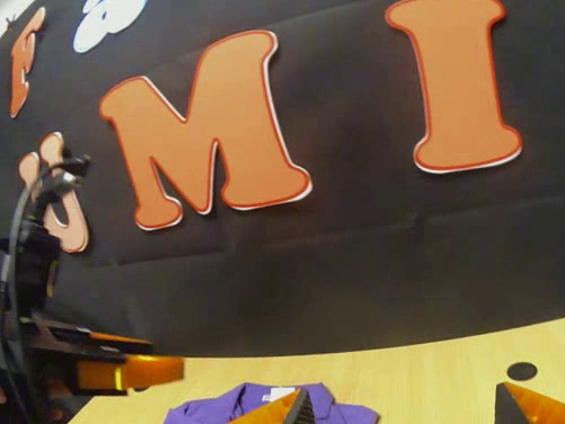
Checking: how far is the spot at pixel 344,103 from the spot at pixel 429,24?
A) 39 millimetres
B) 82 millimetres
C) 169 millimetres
C)
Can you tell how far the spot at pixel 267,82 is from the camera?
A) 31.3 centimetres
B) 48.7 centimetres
B)
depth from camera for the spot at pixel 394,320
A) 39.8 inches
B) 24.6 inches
B)
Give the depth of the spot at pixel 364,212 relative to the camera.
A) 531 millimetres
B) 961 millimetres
A)
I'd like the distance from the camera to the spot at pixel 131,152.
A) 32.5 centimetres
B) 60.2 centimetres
B)
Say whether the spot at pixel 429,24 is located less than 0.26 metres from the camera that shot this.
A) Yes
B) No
B)
